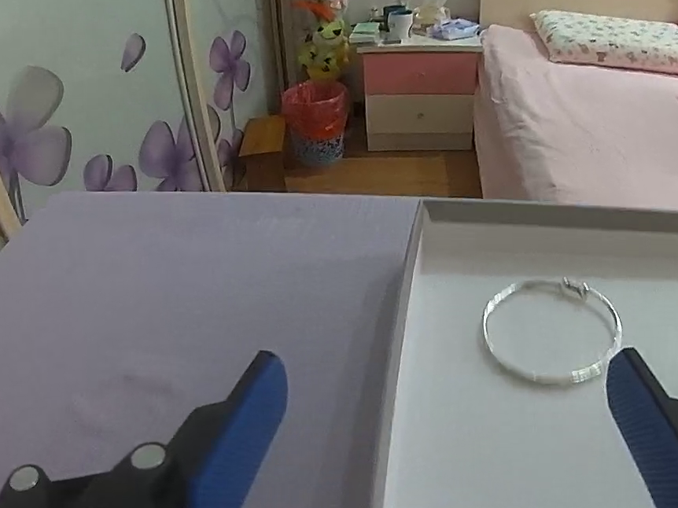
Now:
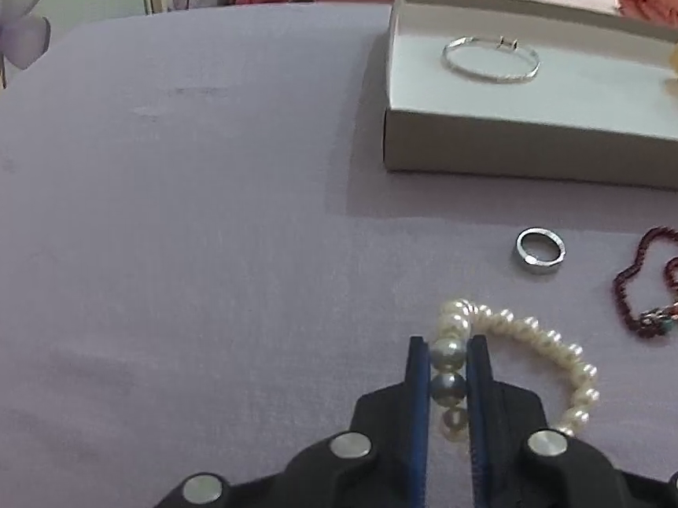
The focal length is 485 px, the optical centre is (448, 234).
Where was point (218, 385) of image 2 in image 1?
out of view
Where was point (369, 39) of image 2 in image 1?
[378, 285]
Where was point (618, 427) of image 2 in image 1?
out of view
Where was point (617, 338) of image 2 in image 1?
out of view
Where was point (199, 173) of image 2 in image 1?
out of view
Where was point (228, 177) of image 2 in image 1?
out of view
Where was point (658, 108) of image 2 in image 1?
out of view
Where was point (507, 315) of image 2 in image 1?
out of view
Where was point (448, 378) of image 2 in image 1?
out of view
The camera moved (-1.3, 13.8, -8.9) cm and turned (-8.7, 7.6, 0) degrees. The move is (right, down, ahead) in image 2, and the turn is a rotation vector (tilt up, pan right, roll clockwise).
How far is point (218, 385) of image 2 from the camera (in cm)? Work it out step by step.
Match in image 1: out of view, so can't triangulate
Depth ≈ 14.5 cm
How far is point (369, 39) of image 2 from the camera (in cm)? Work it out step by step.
Match in image 1: (378, 285)
Lens distortion: too large to triangulate
Depth ≈ 34.8 cm
